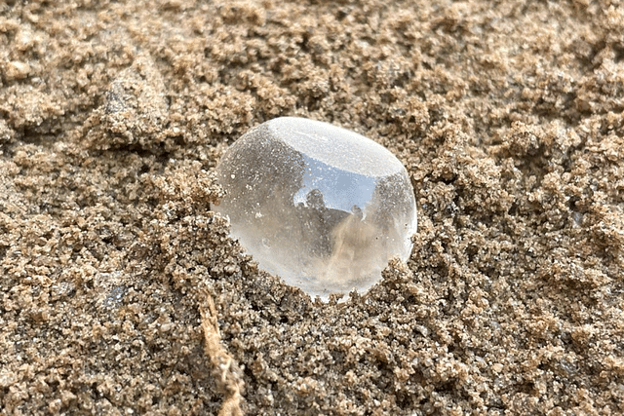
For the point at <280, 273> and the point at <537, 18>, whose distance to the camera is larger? point at <537, 18>
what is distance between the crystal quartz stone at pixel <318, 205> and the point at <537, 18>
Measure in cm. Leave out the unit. 4.4
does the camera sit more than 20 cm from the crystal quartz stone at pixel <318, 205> No.
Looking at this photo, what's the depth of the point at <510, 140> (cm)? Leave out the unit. 10.8
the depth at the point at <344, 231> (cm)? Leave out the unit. 9.7
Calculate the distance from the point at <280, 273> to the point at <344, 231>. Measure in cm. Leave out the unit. 0.8
